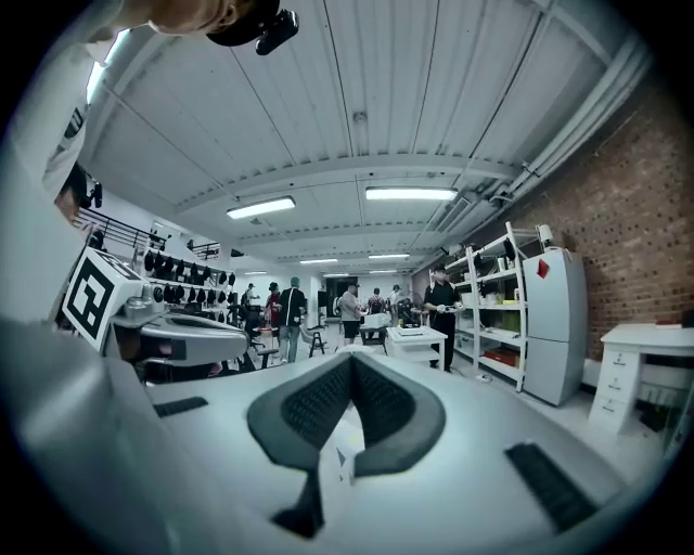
The distance from the camera to the surface at column 301, row 169 is 1.83 metres.
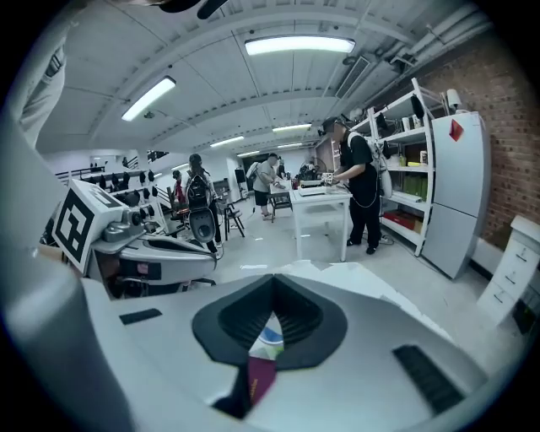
The distance from the camera to the surface at column 308, row 99 is 2.28 metres.
